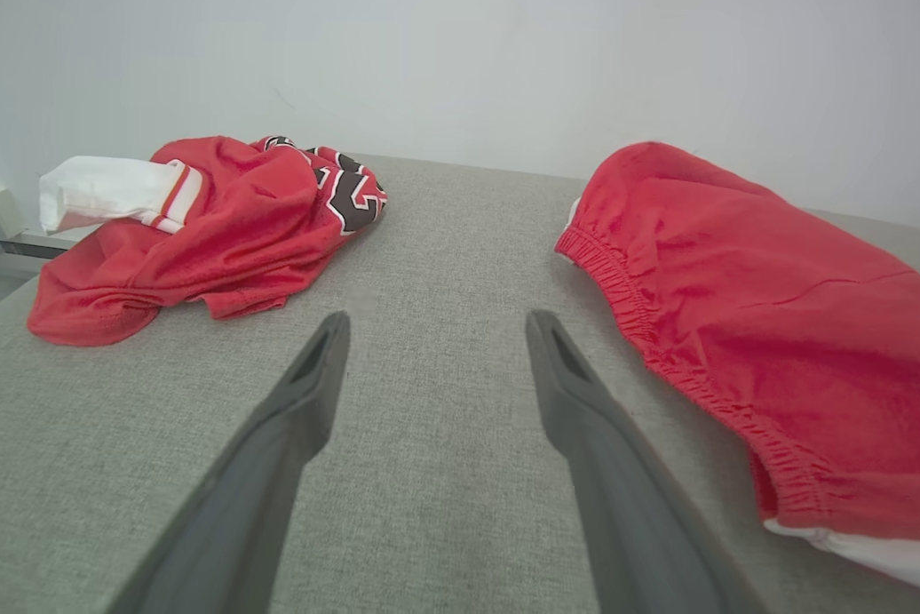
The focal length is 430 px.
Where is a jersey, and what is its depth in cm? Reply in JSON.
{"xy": [237, 214], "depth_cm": 23.0}
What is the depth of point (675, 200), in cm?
26.1
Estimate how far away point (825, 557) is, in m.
0.161
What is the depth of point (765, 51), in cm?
49.6
